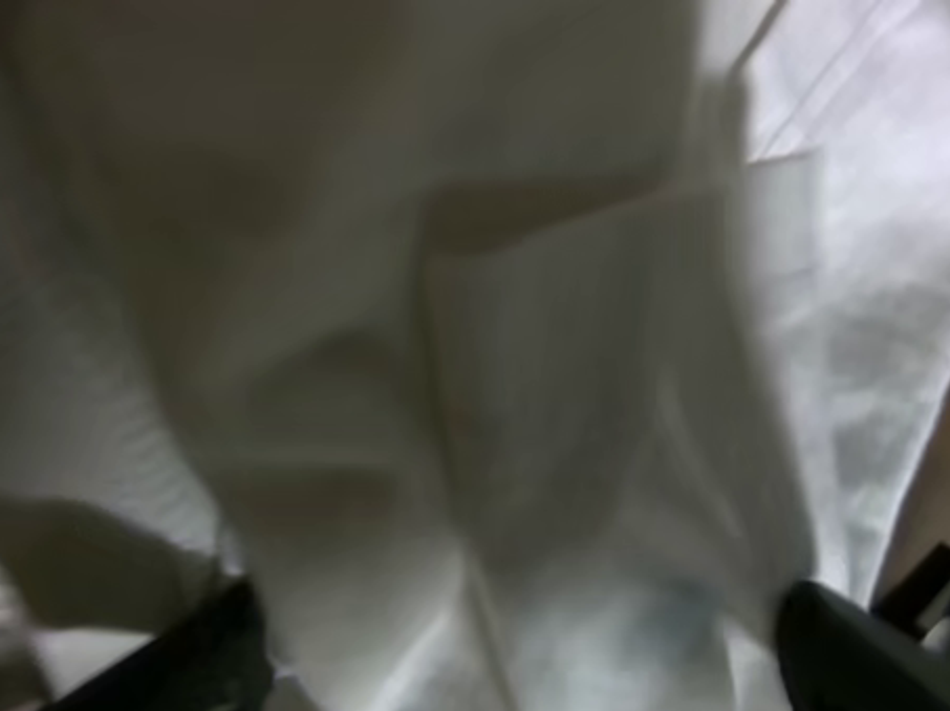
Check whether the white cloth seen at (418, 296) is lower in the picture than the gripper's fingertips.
No.
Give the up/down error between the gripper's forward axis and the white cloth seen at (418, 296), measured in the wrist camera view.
Estimate: 4.1 centimeters up.
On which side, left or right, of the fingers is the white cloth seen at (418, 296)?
Should be left.
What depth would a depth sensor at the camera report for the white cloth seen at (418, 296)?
9.2 centimeters.
